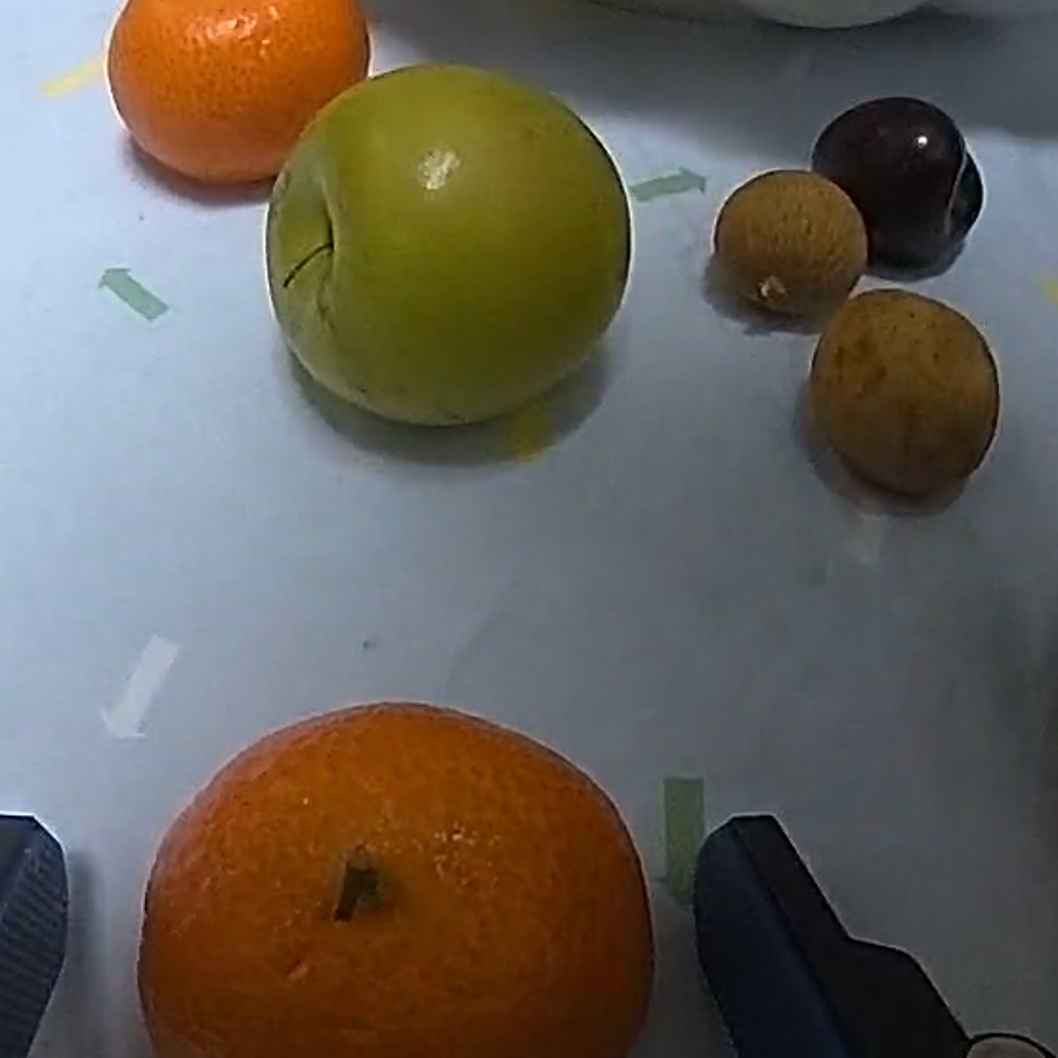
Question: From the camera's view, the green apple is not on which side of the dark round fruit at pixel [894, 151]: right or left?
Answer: right

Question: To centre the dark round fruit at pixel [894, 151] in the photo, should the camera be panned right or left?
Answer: right

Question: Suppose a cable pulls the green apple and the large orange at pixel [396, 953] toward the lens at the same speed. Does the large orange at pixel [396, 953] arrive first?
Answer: yes

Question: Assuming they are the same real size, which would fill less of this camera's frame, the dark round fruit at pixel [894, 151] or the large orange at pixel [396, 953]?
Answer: the dark round fruit

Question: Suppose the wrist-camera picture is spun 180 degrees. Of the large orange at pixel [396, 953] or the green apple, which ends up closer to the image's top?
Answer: the large orange

